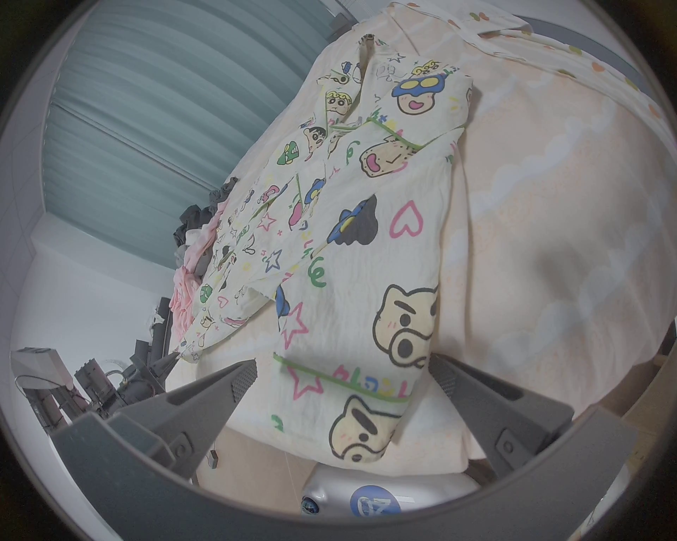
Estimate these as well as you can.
(1) Is the surface at <377, 209> further back in the scene than the surface at <350, 399>? Answer yes or no.
Solution: Yes.
(2) Is the surface at <475, 174> further back in the scene than the surface at <357, 155>? Answer yes or no.
Solution: No.
(3) Is the surface at <214, 362> further back in the scene than the surface at <424, 188>? Answer yes or no.
Solution: Yes.
(4) Determine the distance from the surface at <329, 297> to the surface at <475, 174>. (in mm)
Solution: 124 millimetres.
(5) What depth does the camera see the surface at <329, 297> at in mm?
Solution: 109 millimetres.
(6) distance the surface at <350, 399> and the surface at <377, 209>
(in mm)
Solution: 106 millimetres.
